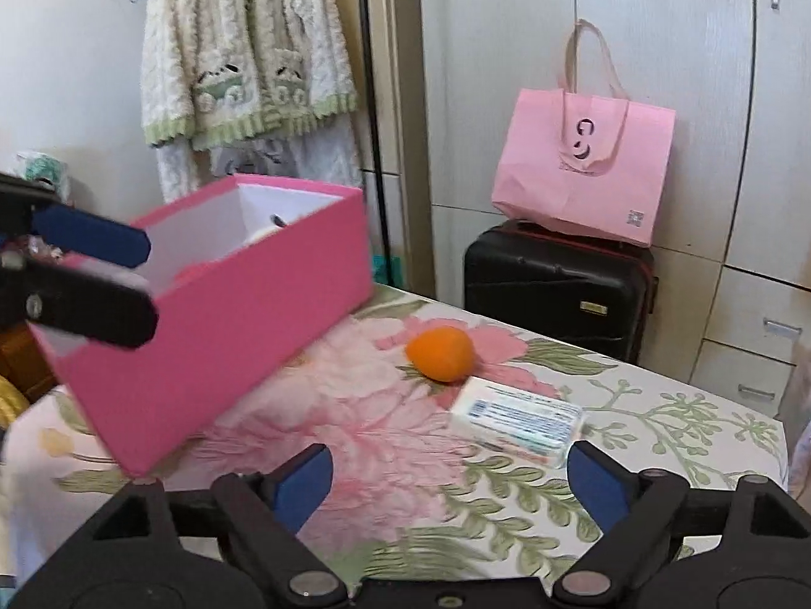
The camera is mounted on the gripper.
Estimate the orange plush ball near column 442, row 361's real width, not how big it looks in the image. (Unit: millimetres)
47 millimetres
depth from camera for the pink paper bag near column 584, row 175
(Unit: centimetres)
76 centimetres
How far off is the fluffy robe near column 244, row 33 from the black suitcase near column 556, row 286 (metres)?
0.92 metres
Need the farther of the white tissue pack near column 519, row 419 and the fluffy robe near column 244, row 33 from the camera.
The fluffy robe
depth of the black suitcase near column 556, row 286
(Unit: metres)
0.80 metres
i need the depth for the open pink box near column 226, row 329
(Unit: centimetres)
30 centimetres
